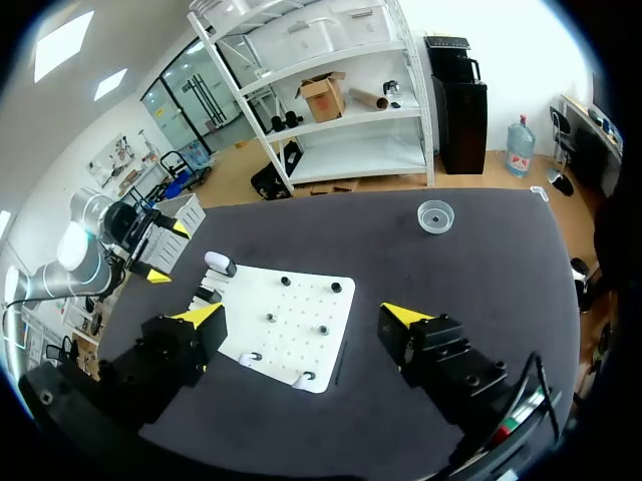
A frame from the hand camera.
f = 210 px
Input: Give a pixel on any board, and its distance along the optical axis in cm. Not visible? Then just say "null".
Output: <292, 295>, 30.0 cm
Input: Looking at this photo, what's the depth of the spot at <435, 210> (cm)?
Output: 30.3
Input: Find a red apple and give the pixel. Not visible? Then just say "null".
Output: null
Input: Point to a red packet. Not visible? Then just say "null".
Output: null
